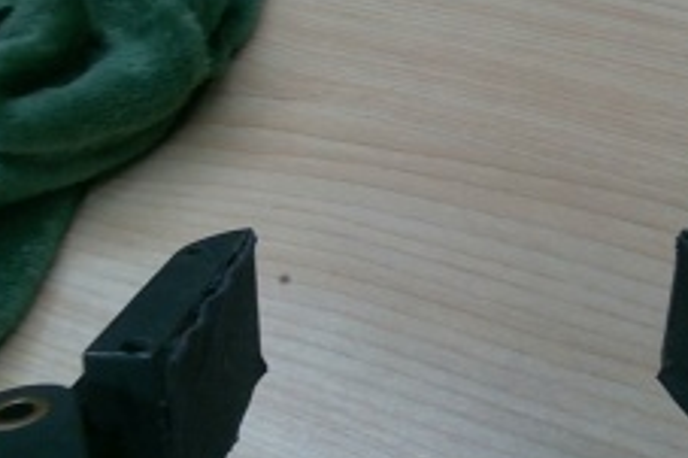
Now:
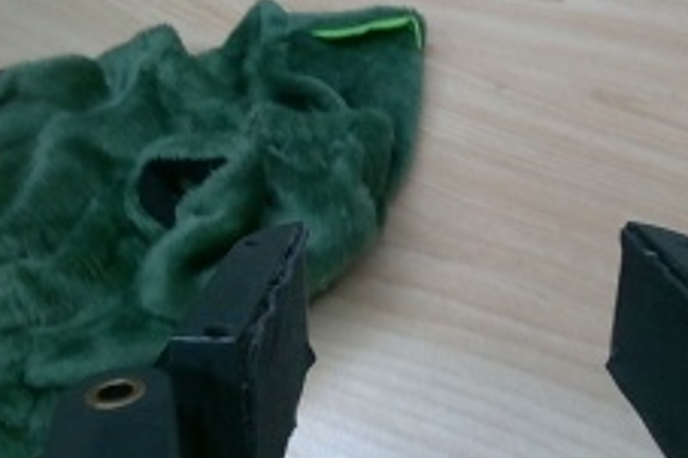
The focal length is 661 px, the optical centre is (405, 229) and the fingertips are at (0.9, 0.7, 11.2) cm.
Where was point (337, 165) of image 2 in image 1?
out of view
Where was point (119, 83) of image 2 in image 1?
out of view
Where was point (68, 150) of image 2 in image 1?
out of view
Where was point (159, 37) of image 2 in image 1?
out of view
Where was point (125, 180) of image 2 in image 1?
out of view
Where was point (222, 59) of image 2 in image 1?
out of view
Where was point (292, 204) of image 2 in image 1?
[118, 39]
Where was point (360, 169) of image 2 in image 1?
out of view
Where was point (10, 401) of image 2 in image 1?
out of view
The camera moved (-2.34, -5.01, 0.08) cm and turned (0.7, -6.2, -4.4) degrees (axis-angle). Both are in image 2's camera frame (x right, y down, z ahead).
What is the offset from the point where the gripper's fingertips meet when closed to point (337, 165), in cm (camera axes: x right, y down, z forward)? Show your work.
In image 1: out of view, so can't triangulate
Depth ≈ 19.4 cm
Right of the camera = (x - centre x) × depth / focal length = (337 - 405) × 19.4 / 661 = -2.0 cm
Down from the camera = (y - centre y) × depth / focal length = (165 - 229) × 19.4 / 661 = -1.9 cm
Offset = (right, down, depth) - fingertips = (-2.0, -1.9, 19.4) - (0.9, 0.7, 11.2) = (-2.9, -2.6, 8.2) cm
Would closing now pinch that exact spot? no
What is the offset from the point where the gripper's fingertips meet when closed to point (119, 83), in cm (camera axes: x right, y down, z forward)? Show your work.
In image 1: out of view, so can't triangulate
Depth ≈ 26.3 cm
Right of the camera = (x - centre x) × depth / focal length = (119 - 405) × 26.3 / 661 = -11.4 cm
Down from the camera = (y - centre y) × depth / focal length = (83 - 229) × 26.3 / 661 = -5.8 cm
Offset = (right, down, depth) - fingertips = (-11.4, -5.8, 26.3) - (0.9, 0.7, 11.2) = (-12.3, -6.5, 15.1) cm
Would closing now pinch that exact spot? no
